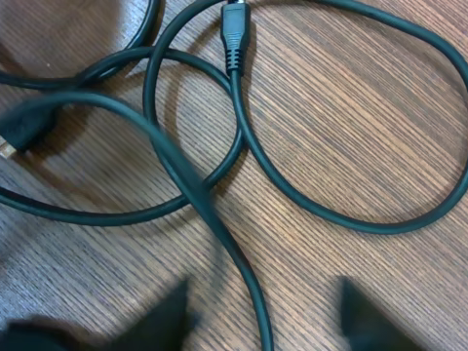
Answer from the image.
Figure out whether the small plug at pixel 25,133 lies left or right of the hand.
left

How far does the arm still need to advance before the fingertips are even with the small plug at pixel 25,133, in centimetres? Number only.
6.2

